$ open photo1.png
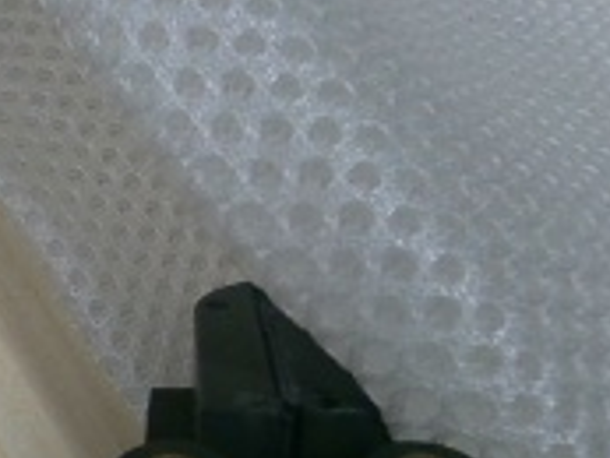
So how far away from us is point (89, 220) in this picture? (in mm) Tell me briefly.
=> Somewhere near 97 mm.
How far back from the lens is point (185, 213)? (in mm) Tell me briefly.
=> Somewhere near 95 mm.
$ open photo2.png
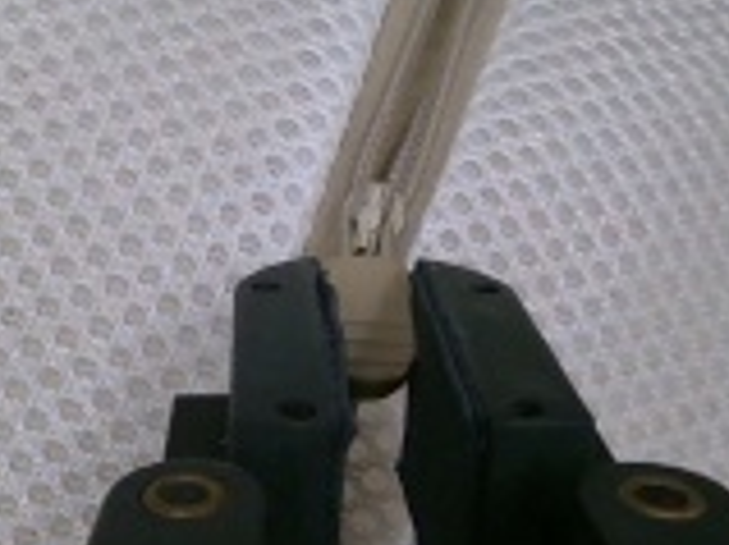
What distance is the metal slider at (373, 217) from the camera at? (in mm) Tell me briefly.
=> About 135 mm from the camera.
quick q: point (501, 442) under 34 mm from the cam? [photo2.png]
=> no
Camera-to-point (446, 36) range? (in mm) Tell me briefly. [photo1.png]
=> Close to 120 mm.
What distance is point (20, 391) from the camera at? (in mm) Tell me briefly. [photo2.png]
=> Roughly 120 mm.
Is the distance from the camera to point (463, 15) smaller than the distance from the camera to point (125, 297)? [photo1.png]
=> no
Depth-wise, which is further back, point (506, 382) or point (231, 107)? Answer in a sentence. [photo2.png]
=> Point (231, 107) is the more distant one.
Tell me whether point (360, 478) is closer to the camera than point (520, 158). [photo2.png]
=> yes
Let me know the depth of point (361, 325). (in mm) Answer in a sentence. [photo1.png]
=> I'd say 85 mm.
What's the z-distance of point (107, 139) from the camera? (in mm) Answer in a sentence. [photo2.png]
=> It's about 133 mm away.
